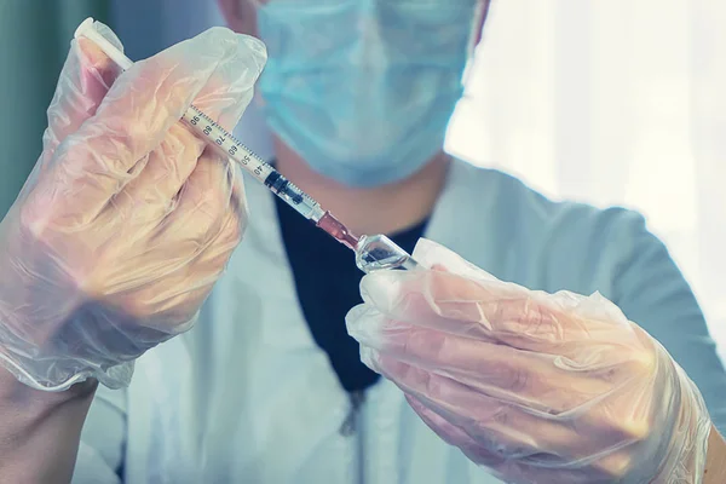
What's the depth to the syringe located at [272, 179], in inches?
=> About 14.8 inches
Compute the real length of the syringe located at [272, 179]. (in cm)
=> About 13.8 centimetres
